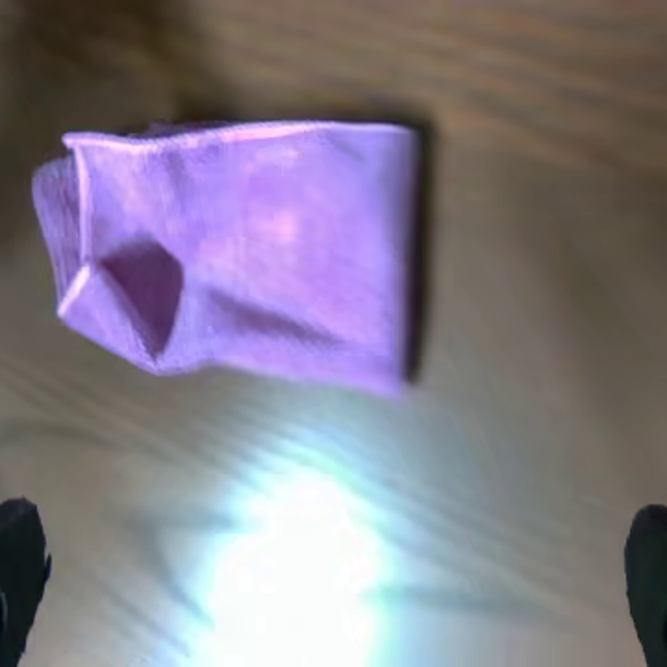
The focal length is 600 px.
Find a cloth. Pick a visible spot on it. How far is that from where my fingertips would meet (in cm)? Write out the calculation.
Where the fingertips would meet: at (326, 552), depth ≈ 9.5 cm
Cloth: at (228, 228), depth ≈ 26.1 cm
Ahead = object depth - fingertip depth = 26.1 - 9.5 = 16.6 cm
Right of the fingertips ≈ -4.3 cm
Down from the fingertips ≈ -7.9 cm
Straight-line distance = √(ahead² + right² + down²) = √(16.6² + (-4.3)² + (-7.9)²) = 18.9 cm
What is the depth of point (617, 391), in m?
0.240
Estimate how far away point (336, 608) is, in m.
0.270
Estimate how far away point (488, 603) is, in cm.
25.0
